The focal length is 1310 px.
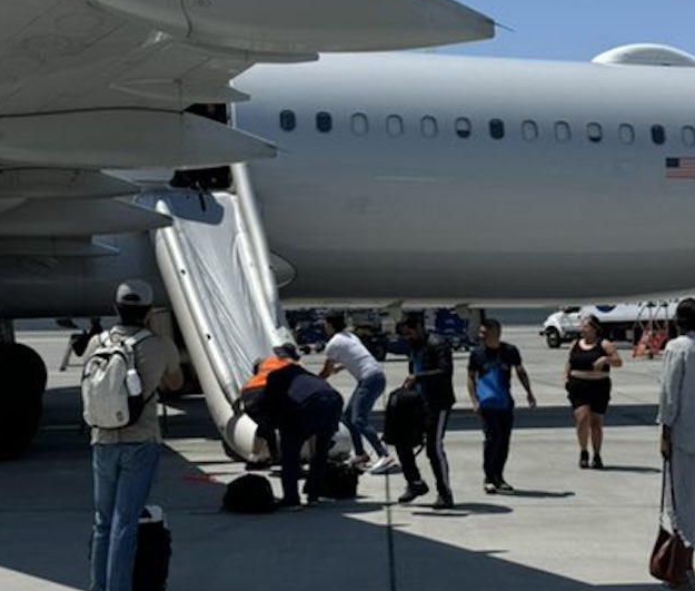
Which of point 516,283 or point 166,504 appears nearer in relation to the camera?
point 166,504

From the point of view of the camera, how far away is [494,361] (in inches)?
423

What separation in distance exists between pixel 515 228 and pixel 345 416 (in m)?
4.85

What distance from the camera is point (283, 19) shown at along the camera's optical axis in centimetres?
680

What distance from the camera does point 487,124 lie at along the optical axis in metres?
16.1

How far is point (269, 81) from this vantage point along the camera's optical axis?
15.5m

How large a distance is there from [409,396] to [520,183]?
6.66 meters

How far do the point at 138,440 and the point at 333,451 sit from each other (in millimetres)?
4371

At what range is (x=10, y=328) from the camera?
15.7 metres

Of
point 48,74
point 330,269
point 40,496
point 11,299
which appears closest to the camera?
point 48,74

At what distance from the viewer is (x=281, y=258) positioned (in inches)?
619

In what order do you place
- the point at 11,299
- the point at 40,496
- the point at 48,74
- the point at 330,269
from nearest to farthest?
1. the point at 48,74
2. the point at 40,496
3. the point at 11,299
4. the point at 330,269

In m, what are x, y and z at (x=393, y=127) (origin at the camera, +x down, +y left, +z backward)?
(-2.04, -0.55, -15.77)

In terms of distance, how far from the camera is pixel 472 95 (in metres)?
16.2

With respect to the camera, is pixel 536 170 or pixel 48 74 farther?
pixel 536 170

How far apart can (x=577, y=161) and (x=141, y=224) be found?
608 centimetres

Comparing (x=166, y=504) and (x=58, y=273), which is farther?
(x=58, y=273)

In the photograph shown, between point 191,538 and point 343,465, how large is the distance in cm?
211

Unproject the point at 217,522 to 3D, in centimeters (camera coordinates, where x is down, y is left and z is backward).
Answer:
(160, 92, -938)

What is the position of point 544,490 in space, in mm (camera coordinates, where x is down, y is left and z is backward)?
(1652, -1674, -11135)

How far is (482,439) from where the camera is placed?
15507 mm

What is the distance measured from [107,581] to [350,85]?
10.2 m

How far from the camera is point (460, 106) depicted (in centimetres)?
1610
